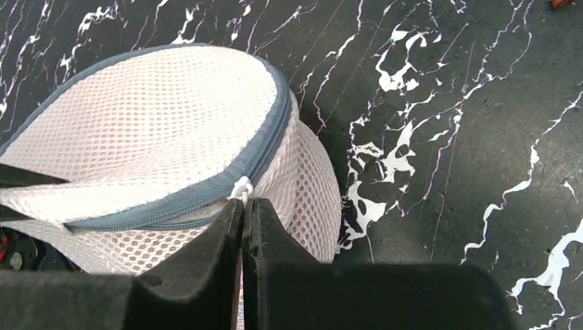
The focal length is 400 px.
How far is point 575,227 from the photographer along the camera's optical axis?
0.681 feet

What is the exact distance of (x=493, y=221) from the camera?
0.225 meters

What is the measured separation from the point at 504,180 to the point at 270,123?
0.449 feet

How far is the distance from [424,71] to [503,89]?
0.146ft

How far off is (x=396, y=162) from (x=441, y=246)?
5.5 cm

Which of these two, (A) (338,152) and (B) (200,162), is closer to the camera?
(B) (200,162)

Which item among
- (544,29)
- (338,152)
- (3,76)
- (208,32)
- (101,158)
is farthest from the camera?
(3,76)

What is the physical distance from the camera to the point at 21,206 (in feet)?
0.488

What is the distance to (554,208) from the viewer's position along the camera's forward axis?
8.35 inches

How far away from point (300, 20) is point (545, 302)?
0.227 meters

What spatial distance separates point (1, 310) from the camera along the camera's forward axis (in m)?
0.031

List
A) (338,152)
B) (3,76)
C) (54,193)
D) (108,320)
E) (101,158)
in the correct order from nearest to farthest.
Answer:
(108,320) → (54,193) → (101,158) → (338,152) → (3,76)

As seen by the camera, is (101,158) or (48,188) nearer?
(48,188)

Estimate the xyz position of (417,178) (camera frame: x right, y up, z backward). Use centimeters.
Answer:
(7.5, -0.8, -24.5)

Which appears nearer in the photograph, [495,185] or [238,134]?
[238,134]

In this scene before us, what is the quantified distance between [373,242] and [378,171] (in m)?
0.045

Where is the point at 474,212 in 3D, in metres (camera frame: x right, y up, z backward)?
(0.101, -0.026, -0.229)

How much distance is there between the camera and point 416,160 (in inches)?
9.68

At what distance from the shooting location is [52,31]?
17.54 inches

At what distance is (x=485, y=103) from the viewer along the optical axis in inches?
9.08

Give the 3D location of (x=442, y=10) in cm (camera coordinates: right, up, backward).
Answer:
(9.1, 9.3, -24.5)

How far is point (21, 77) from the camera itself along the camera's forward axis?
471 millimetres

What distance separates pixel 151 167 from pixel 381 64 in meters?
0.163
